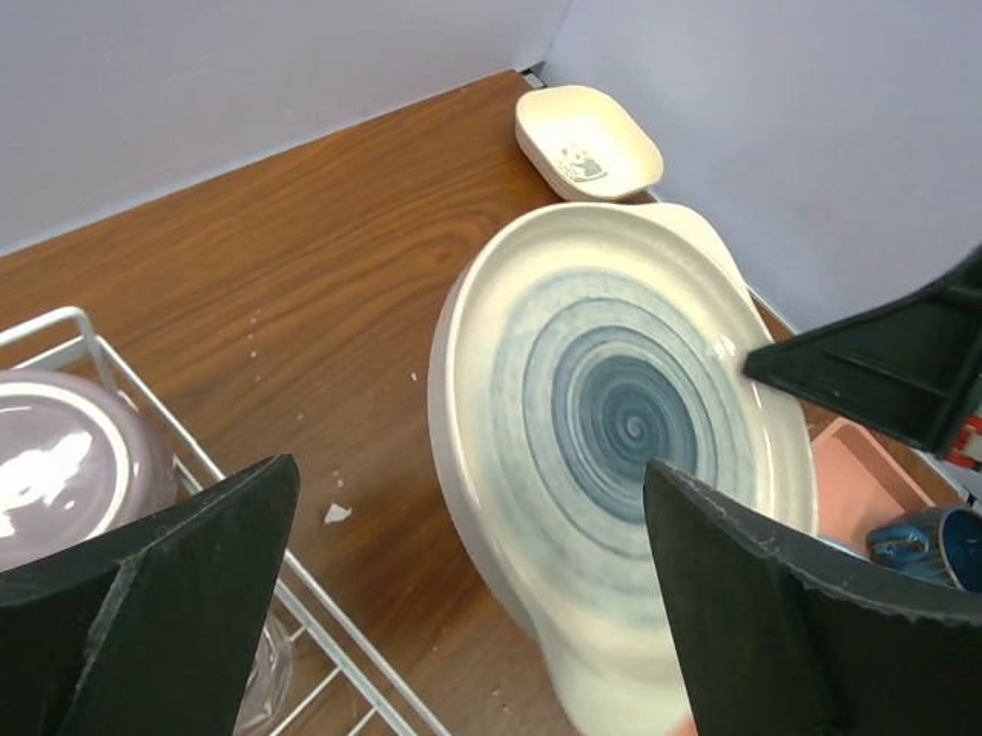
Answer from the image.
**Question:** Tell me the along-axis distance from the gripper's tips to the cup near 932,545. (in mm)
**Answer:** 110 mm.

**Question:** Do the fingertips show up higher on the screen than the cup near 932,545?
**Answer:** Yes.

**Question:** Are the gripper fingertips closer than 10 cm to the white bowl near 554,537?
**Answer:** Yes.

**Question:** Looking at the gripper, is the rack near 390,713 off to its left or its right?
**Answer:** Left.

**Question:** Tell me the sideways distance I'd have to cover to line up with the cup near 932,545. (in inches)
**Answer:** Right by 13 in.

